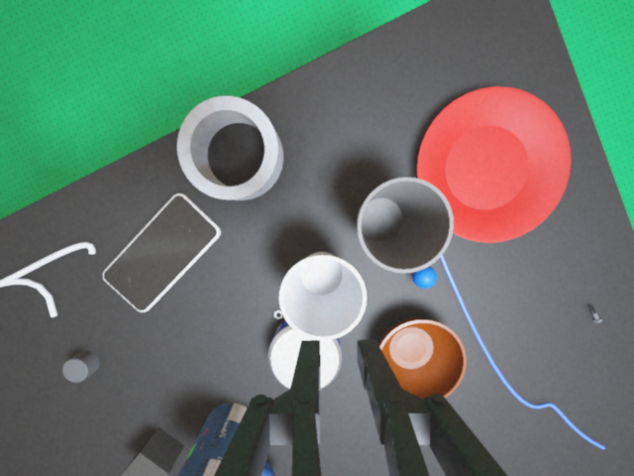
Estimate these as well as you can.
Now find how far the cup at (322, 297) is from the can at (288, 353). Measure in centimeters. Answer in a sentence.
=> The cup at (322, 297) lies at a distance from the can at (288, 353) of about 7.4 cm.
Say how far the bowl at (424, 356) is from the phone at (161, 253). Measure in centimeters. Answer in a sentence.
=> The straight-line distance between the bowl at (424, 356) and the phone at (161, 253) is 34.3 cm.
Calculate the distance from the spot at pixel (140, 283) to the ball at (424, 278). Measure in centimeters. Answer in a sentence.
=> A straight line from the spot at pixel (140, 283) to the ball at (424, 278) would be 33.4 cm long.
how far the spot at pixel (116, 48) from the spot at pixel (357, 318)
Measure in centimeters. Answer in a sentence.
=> The spot at pixel (116, 48) and the spot at pixel (357, 318) sit about 150.3 cm from each other.
